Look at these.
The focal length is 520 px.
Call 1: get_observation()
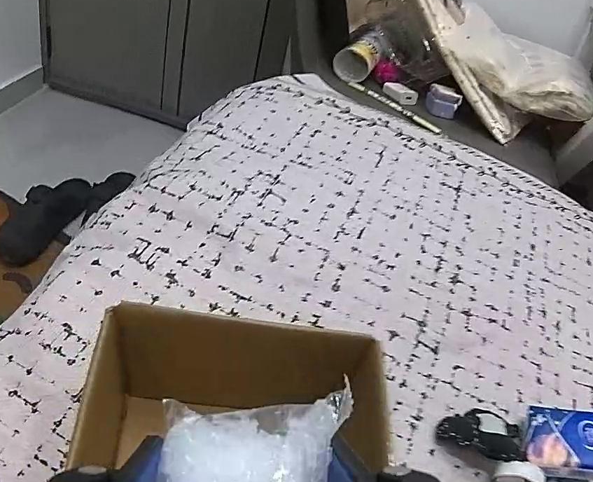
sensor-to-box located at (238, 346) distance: 11 in
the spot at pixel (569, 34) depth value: 37 in
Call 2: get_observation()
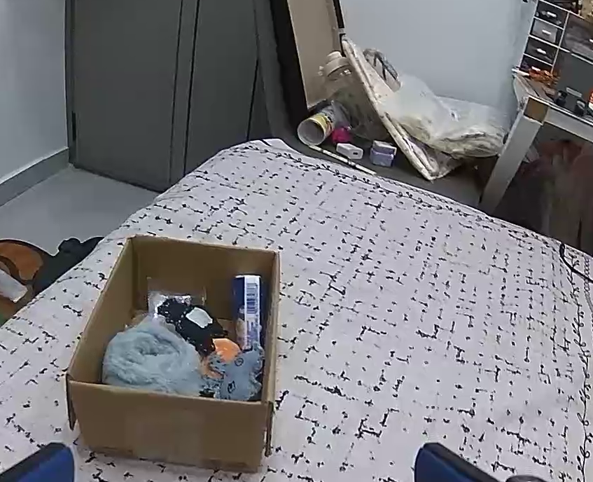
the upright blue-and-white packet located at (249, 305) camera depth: 19 in
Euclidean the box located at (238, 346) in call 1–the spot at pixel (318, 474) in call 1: 6 in
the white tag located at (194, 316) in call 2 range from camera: 19 in
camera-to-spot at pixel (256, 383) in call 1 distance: 12 in
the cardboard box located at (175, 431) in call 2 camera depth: 14 in
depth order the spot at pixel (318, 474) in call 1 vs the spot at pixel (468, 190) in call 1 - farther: the spot at pixel (468, 190) in call 1
